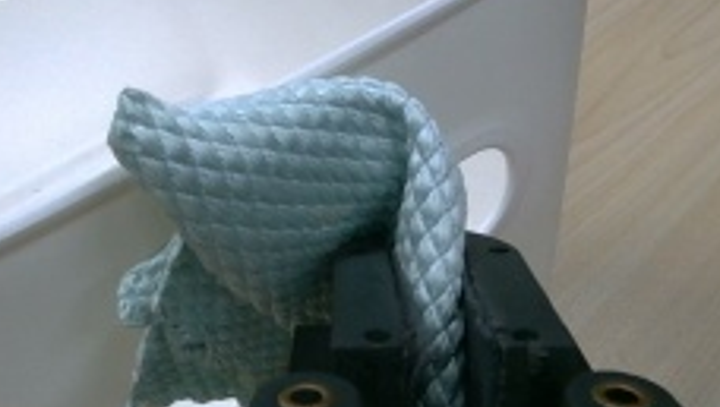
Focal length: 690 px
**Measure how far the spot at (216, 197) and the spot at (342, 373) are from each other.
[A] 0.8 centimeters
[B] 1.9 centimeters
[C] 1.2 centimeters
[D] 2.9 centimeters**
D

**Could you estimate how far the pale teal cloth at (307, 194) is from the camera?
[A] 13.7 centimeters
[B] 9.6 centimeters**
B

**what is distance between the pale teal cloth at (307, 194) and the spot at (563, 377)
[A] 4.2 centimeters
[B] 2.5 centimeters
[C] 11.6 centimeters
[D] 7.0 centimeters**
A

**What's the range from the camera to the spot at (563, 377)?
[A] 7.4 centimeters
[B] 17.7 centimeters
[C] 11.5 centimeters
[D] 27.3 centimeters**
A

**Is the spot at (702, 52) set back farther from the camera than the spot at (342, 373)?
[A] No
[B] Yes**
B

